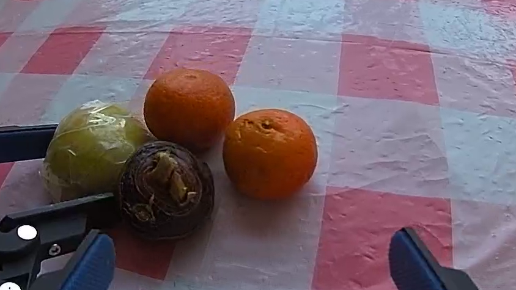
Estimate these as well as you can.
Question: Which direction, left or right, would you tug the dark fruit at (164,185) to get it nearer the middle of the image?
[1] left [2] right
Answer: [2]

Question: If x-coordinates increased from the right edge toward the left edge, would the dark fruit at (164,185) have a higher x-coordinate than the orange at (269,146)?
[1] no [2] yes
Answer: [2]

